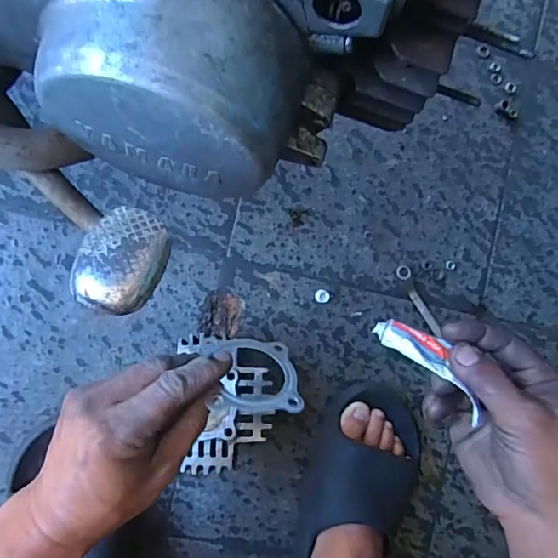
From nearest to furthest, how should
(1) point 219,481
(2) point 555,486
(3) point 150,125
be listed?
(3) point 150,125 → (2) point 555,486 → (1) point 219,481

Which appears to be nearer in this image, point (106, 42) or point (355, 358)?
point (106, 42)

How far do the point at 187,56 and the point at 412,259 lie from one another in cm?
39.9

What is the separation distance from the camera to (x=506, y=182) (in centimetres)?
55.6

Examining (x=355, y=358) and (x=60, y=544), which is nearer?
(x=60, y=544)

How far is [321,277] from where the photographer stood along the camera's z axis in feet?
1.734

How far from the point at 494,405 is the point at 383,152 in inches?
12.61

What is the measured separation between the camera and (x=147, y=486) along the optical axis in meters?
0.282

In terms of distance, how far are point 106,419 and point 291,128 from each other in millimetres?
186

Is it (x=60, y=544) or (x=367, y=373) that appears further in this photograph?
(x=367, y=373)

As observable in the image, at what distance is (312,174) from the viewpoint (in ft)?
1.732

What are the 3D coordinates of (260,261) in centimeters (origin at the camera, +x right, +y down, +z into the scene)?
(-2.0, -1.9, 51.9)

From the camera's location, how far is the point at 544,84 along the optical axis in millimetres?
562

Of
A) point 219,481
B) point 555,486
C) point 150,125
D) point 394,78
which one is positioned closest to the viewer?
point 150,125

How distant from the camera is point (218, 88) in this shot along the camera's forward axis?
0.664 ft

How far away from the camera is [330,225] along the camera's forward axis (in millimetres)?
529

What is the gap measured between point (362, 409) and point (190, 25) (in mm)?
417

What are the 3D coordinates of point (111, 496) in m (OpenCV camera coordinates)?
(-0.092, 0.120, 0.269)

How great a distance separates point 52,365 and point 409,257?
1.291ft

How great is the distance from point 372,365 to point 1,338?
1.262 ft

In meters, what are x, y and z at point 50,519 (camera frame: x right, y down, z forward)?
(-0.130, 0.137, 0.276)

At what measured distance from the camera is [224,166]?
0.790 feet

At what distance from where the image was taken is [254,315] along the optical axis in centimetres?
51.8
